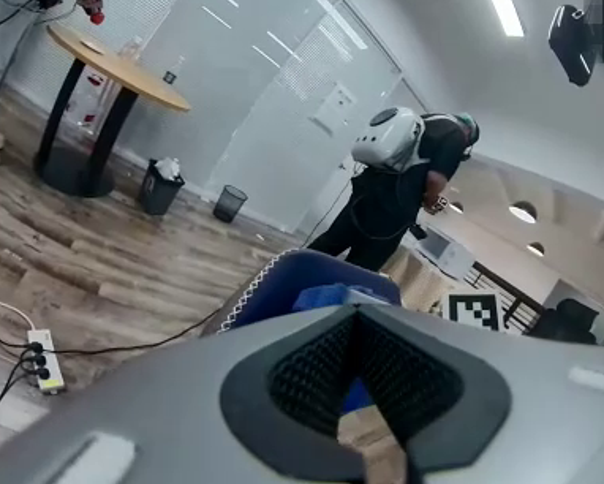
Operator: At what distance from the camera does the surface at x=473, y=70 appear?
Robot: 234.6 cm.
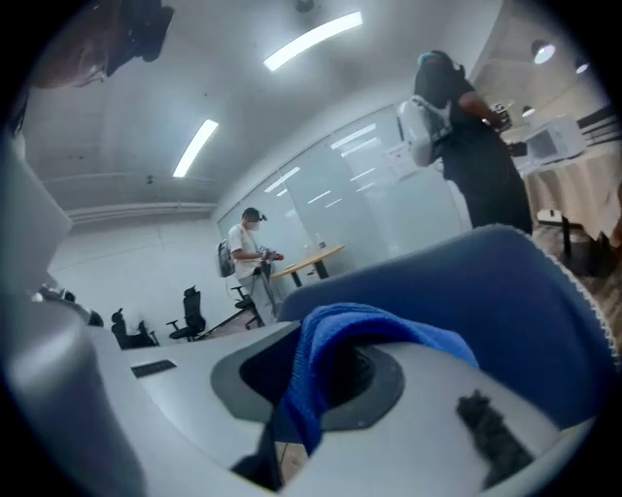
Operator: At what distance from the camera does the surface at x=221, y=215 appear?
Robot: 317.0 cm.
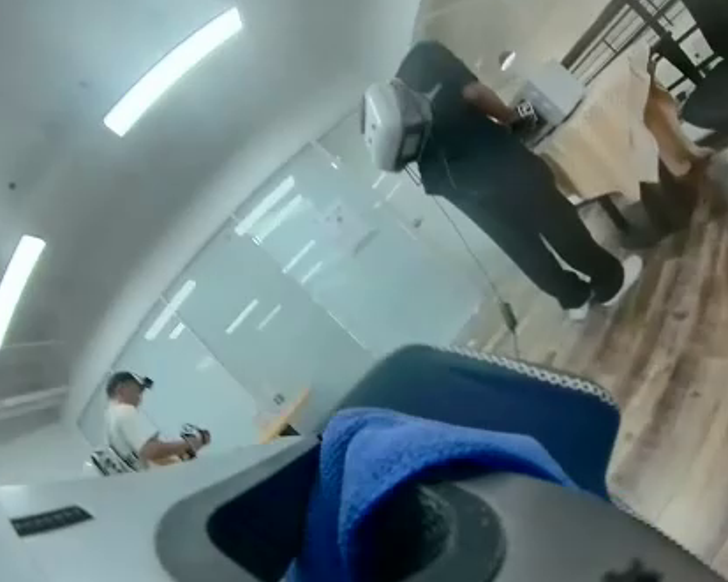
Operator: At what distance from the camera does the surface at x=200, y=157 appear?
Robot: 237.1 cm.
